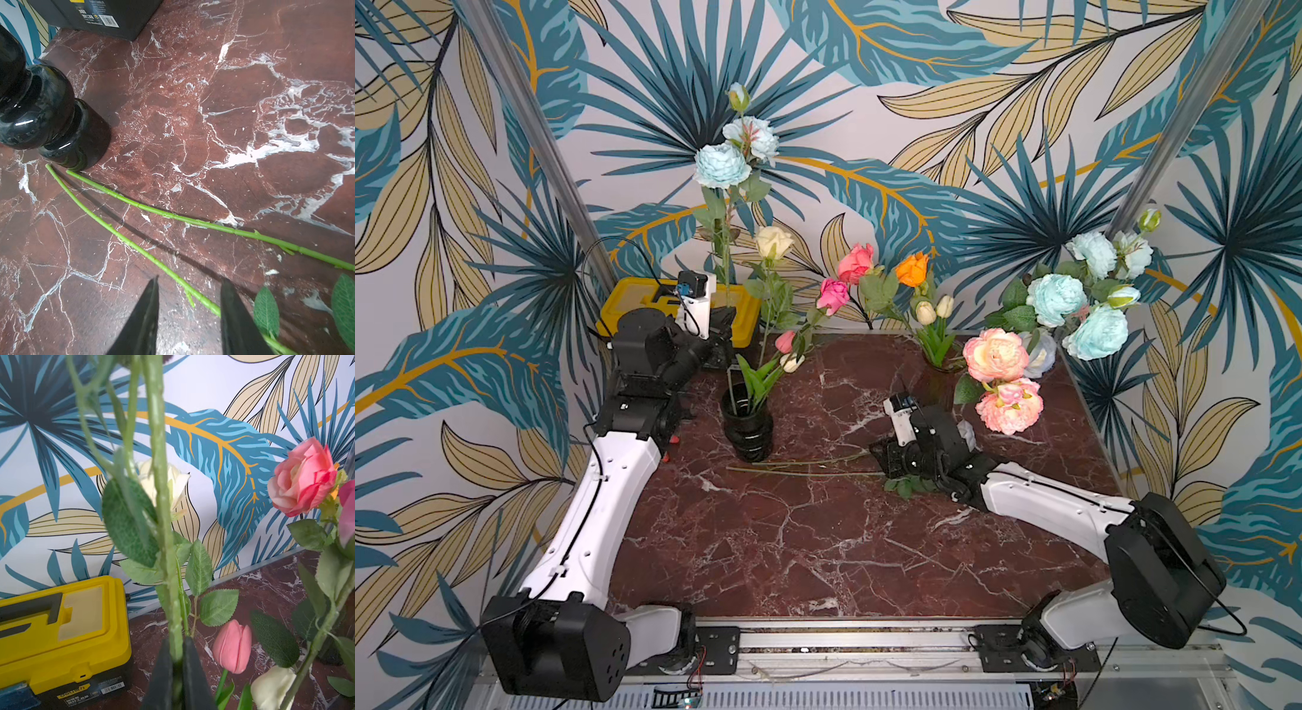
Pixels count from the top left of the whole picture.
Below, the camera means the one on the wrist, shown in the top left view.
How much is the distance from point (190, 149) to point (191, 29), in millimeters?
214 mm
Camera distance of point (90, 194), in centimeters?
28.9 cm
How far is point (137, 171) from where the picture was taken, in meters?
0.272 m
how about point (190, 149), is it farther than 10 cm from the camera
yes
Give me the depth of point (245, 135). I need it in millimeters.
232 mm
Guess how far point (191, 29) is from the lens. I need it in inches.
13.0 in
